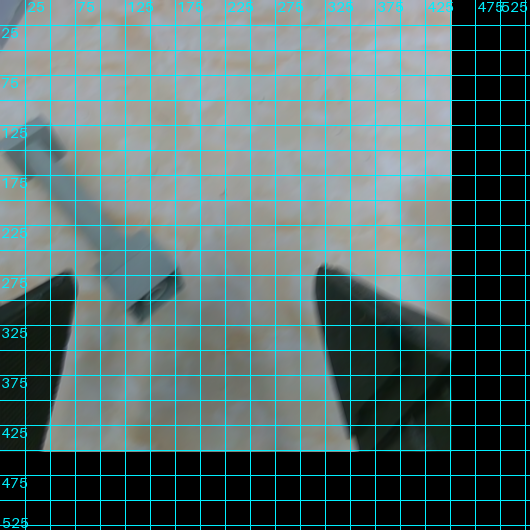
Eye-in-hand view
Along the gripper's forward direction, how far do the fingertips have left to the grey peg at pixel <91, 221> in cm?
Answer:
About 6.1 centimetres.
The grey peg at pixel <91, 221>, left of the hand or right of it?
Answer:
Left.
